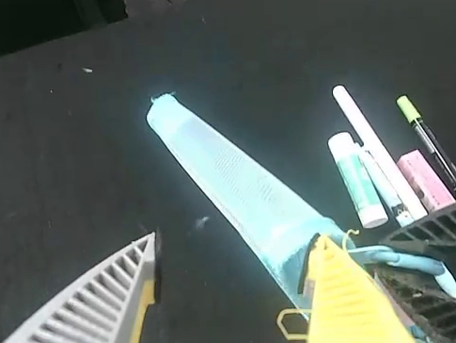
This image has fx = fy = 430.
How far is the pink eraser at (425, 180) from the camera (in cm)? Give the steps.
Physical size ≈ 1.8 cm
Endpoints: (414, 188), (435, 174)
Size in the image = √((435 - 414)² + (188 - 174)²) = 25 px
Distance = focal length · physical size / size in the image = 430 · 1.8 / 25 = 31.0 cm
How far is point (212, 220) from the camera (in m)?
0.33
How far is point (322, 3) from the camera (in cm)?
41.9
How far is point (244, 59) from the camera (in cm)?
39.9
